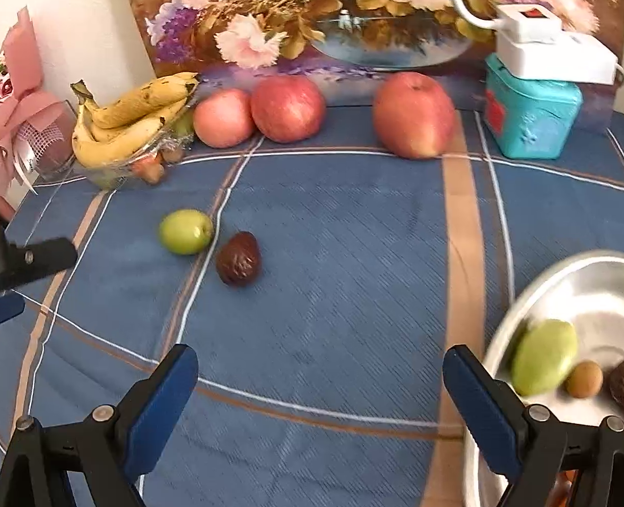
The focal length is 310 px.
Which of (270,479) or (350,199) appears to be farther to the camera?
(350,199)

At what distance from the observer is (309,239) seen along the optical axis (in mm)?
232

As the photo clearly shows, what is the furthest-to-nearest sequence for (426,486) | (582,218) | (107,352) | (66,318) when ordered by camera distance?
(66,318), (107,352), (582,218), (426,486)

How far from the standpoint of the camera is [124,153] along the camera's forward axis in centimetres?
29.4

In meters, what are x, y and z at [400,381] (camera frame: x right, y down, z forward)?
(0.052, 0.075, 0.169)

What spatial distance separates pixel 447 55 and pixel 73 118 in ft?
2.112

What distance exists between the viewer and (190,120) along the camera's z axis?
32.1 centimetres

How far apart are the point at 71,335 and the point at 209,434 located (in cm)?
19.5

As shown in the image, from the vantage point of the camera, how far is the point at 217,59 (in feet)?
1.008

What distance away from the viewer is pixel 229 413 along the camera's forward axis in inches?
7.06

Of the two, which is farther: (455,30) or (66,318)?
(66,318)

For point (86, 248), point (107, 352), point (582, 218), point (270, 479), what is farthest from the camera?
point (86, 248)

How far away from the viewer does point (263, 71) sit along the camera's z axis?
312 mm

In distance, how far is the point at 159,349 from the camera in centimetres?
21.5

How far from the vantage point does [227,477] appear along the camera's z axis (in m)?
0.156

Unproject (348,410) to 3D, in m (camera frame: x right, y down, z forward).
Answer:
(0.021, 0.092, 0.166)

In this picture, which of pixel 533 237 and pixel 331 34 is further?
pixel 331 34

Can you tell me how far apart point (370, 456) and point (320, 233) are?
6.18 inches

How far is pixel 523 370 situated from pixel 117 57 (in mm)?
634

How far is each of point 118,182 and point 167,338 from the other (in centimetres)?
23.5

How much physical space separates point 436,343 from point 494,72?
22.8cm

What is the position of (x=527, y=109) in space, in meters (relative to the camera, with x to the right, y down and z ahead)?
(0.173, -0.117, 0.189)

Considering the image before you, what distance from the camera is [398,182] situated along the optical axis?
243 millimetres
